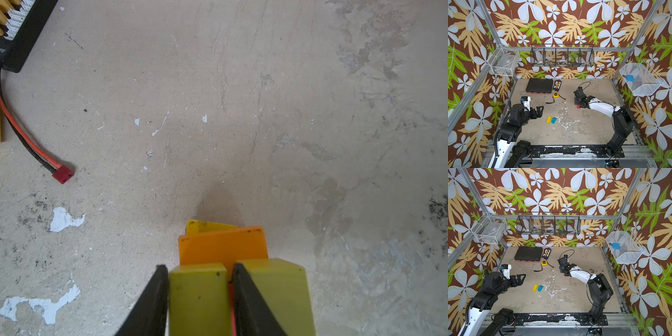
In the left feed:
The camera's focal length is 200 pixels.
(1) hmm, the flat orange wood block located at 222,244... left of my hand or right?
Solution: Right
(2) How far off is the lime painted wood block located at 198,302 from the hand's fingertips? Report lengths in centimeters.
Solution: Roughly 1.1 centimeters
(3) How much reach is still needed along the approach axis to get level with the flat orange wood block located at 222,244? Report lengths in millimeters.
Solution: Roughly 30 millimeters
